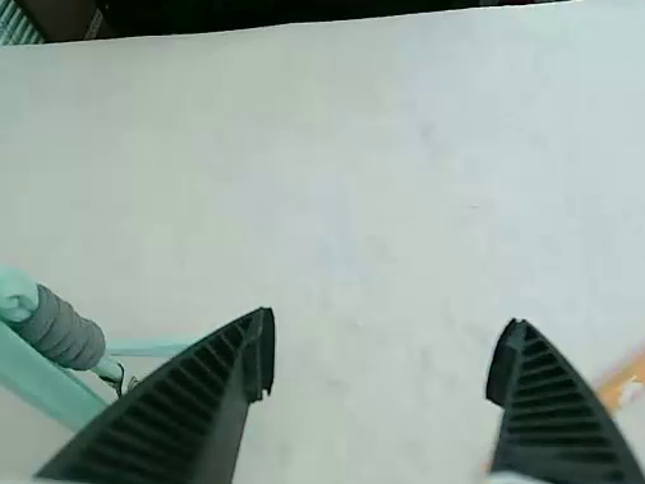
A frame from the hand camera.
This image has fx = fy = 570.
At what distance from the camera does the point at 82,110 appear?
Depth: 14.7 inches.
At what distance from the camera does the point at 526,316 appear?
Depth: 10.9 inches.
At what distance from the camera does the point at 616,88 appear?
Depth: 13.8 inches.
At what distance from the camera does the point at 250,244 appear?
Depth: 12.1 inches.
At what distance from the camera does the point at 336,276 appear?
Depth: 11.6 inches.
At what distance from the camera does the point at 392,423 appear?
Depth: 10.0 inches.
